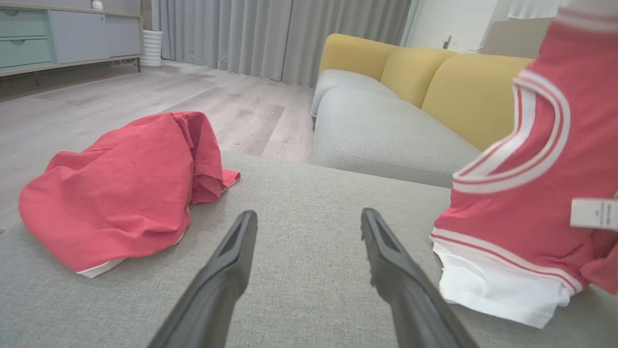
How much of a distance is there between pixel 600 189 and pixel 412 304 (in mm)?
297

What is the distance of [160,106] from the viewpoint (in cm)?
184.8

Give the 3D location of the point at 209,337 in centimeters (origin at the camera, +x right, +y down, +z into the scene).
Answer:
(-2.4, 3.9, 6.0)

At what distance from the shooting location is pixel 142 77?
2531 millimetres

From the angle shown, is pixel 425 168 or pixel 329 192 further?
pixel 425 168

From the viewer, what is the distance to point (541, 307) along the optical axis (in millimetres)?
233

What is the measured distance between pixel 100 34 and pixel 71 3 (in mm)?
470

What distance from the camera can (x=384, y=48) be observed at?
2739mm

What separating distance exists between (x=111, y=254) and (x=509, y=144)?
397 mm

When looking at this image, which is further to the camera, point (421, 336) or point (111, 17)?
point (111, 17)

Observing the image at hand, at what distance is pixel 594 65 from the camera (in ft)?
0.817

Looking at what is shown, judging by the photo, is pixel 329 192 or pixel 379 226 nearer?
pixel 379 226

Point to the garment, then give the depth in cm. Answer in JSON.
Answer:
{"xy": [549, 165], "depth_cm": 26.0}

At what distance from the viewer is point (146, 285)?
0.217 meters

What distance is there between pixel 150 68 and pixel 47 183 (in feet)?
10.778

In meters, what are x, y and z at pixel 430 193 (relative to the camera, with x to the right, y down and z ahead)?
(0.211, 0.034, 0.465)

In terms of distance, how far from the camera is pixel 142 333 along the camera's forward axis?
183mm

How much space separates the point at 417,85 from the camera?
5.771 feet
